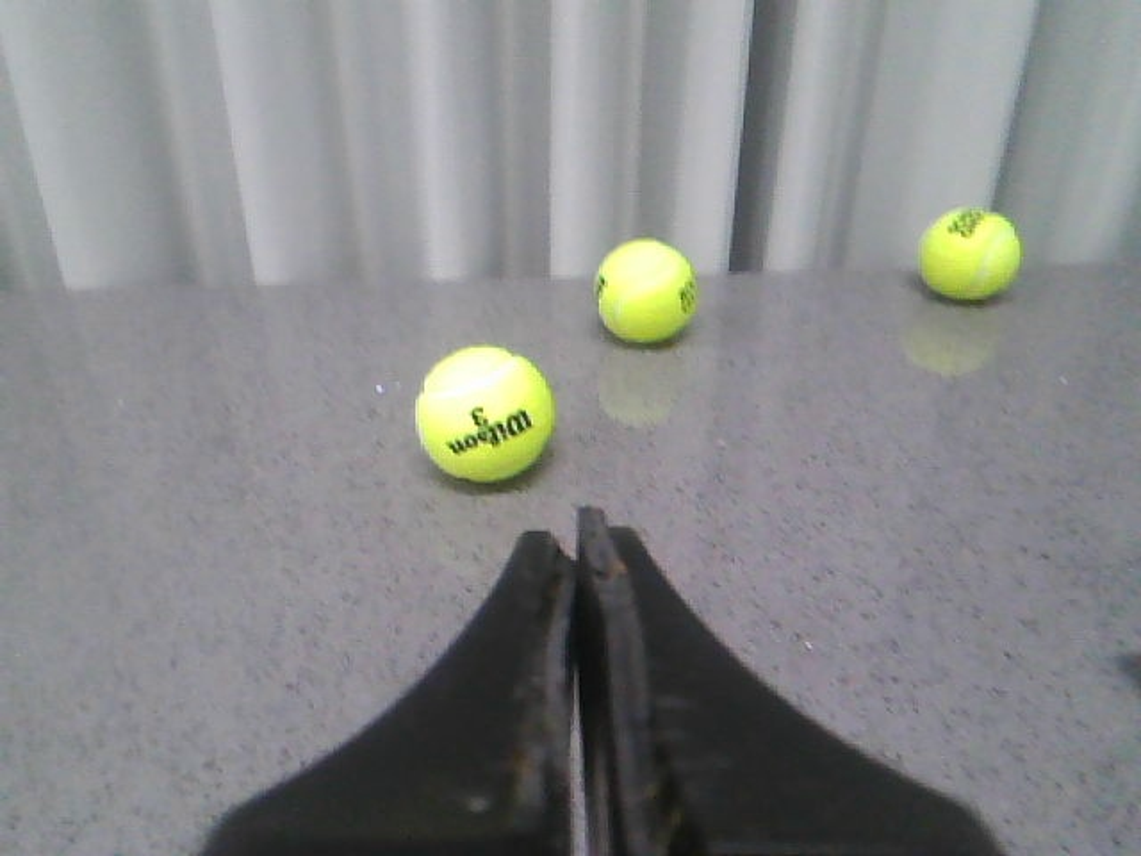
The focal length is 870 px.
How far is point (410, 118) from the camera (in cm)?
64.1
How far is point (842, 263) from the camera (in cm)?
72.4
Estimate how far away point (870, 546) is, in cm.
39.6
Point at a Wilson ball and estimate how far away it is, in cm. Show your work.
Position in the image: (485, 402)
Edge pixels: (416, 414), (555, 414)
Size in the image = 555 - 416 = 139 px
Real size ≈ 6.7 cm
Depth = focal length * real size / size in the image = 870 * 6.7 / 139 = 41.9 cm
